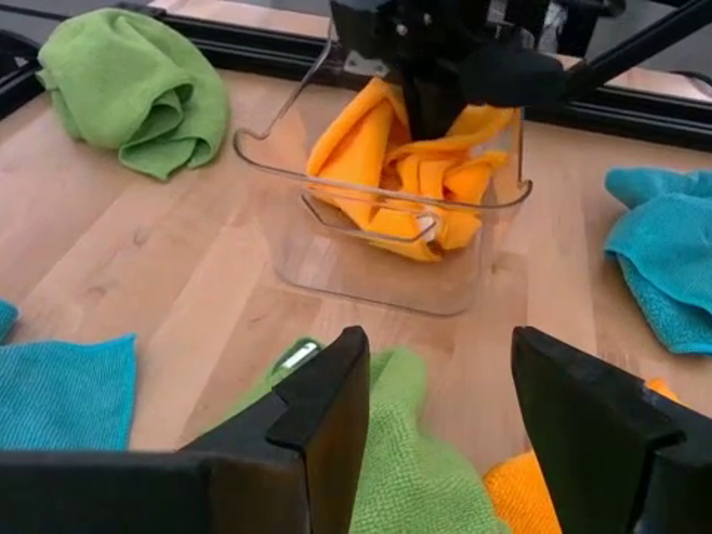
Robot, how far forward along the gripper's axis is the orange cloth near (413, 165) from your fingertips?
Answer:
That'd be 27.6 cm.
